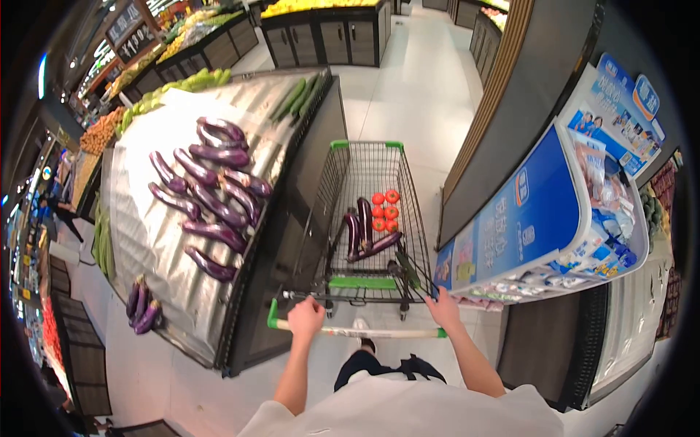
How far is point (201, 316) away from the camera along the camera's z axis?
1.958ft

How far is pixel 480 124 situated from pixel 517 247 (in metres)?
0.664

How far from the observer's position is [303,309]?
0.586m

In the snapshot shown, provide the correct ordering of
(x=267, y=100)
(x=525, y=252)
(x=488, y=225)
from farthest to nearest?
(x=267, y=100) → (x=488, y=225) → (x=525, y=252)

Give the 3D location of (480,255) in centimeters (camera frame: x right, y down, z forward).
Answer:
(52.0, 13.0, 75.2)

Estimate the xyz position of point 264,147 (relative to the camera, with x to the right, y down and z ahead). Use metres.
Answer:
(-0.337, -0.313, 0.855)

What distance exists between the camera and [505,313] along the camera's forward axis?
120.7cm

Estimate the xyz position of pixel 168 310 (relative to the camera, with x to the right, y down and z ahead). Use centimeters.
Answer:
(-70.9, 35.3, 63.2)

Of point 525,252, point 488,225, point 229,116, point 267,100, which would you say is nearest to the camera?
point 525,252

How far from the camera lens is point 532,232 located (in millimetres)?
431

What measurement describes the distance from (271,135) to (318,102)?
32.2 centimetres

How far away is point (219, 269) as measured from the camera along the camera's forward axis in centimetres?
64.5

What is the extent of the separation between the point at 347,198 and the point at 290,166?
0.455 metres

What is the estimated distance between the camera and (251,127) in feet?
2.775

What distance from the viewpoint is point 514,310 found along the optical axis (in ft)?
3.778

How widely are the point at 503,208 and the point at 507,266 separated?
7.81 inches

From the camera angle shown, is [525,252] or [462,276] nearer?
[525,252]

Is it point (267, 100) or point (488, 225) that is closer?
point (488, 225)

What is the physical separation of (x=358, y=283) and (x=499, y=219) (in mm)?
577

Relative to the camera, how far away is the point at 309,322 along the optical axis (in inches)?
21.75

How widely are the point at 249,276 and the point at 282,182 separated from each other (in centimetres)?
37.6

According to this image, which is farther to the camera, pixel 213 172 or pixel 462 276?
pixel 462 276

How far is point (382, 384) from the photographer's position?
0.389 meters
